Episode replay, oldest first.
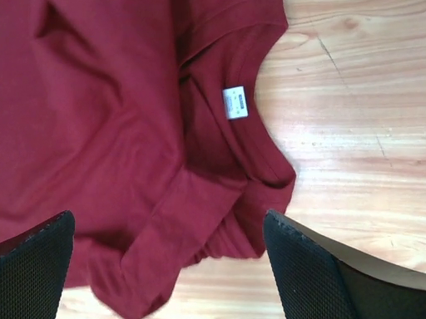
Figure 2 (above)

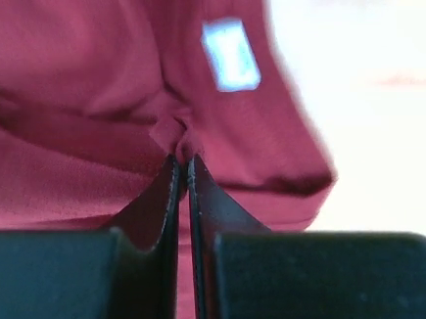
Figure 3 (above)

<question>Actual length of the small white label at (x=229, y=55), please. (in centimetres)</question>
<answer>3.3</answer>
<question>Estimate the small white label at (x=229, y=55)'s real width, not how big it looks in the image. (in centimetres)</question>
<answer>1.8</answer>
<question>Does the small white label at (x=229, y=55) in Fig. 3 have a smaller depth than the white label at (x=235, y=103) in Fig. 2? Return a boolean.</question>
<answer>true</answer>
